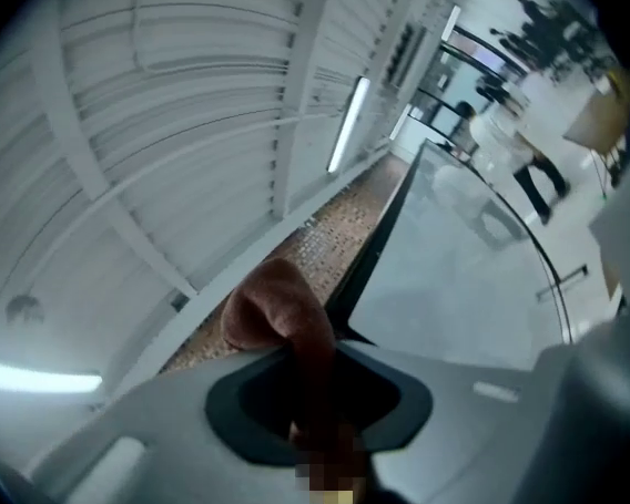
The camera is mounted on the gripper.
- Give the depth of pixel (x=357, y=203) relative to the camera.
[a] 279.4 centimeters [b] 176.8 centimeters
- a
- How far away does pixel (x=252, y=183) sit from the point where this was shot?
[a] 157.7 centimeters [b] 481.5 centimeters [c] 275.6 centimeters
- a
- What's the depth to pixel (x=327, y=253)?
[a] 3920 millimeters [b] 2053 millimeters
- b
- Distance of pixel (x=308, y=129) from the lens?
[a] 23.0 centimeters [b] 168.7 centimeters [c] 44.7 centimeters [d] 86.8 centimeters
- b
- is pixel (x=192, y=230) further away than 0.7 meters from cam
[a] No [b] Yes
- b
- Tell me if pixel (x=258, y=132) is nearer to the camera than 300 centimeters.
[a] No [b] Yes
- b
